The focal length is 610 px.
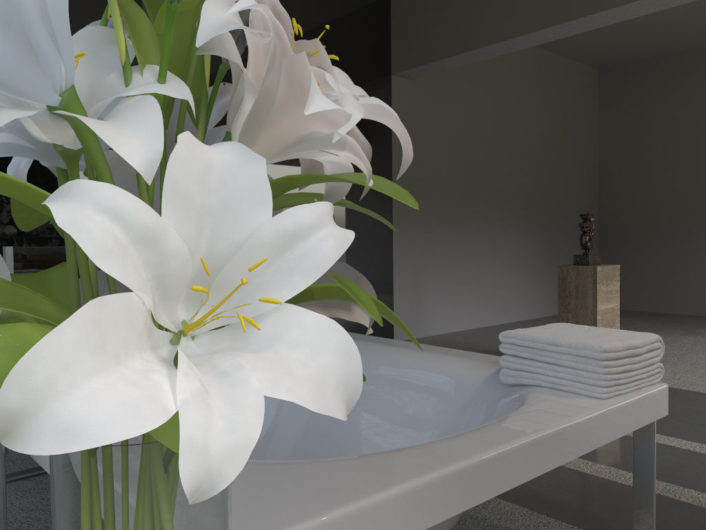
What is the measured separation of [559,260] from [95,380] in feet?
23.9

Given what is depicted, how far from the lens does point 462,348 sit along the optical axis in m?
5.00

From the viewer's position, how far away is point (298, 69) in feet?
1.27

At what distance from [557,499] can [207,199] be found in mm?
2052

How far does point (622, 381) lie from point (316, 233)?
1.33m

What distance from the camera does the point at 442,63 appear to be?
4945 millimetres

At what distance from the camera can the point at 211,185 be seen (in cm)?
38

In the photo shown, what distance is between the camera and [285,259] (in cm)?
38

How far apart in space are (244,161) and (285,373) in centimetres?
14

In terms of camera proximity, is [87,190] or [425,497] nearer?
[87,190]

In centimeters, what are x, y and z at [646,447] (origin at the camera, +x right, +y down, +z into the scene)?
(78, 50, 163)

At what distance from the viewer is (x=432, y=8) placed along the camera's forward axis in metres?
4.91

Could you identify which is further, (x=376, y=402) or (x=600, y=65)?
(x=600, y=65)

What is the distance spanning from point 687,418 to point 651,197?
489 centimetres

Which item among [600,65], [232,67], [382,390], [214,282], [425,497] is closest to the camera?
[214,282]

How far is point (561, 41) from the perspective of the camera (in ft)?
21.5

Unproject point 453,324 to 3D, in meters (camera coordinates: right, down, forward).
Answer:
(0.96, 0.63, 5.88)

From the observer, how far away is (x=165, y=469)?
17.5 inches

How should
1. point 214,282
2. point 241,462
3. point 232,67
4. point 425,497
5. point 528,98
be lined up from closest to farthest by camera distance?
point 241,462 → point 214,282 → point 232,67 → point 425,497 → point 528,98

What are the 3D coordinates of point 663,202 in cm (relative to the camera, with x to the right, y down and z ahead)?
(362, -66, 713)

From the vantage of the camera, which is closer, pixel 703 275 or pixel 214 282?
pixel 214 282

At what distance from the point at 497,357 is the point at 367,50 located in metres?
3.76

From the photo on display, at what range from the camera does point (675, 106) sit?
23.0 feet
